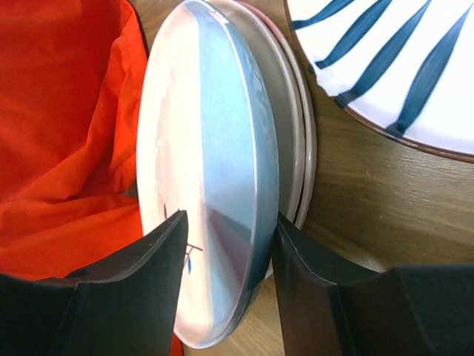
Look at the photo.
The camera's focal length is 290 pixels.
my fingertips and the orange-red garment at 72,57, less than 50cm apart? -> yes
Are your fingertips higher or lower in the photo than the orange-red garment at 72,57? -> The fingertips are lower in the photo.
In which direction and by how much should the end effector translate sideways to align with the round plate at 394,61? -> For the round plate at 394,61: 7.0cm to the right.
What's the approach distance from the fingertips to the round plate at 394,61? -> That'd be 3.1cm.
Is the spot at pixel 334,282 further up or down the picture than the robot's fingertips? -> In the picture, the spot at pixel 334,282 appears further down.
